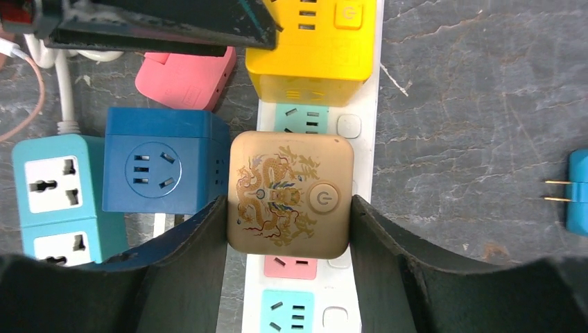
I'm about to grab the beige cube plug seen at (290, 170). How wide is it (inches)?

2.1 in

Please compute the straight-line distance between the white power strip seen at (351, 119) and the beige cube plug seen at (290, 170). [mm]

83 mm

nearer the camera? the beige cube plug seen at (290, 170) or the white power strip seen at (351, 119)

The beige cube plug

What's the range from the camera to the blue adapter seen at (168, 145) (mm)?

164 mm

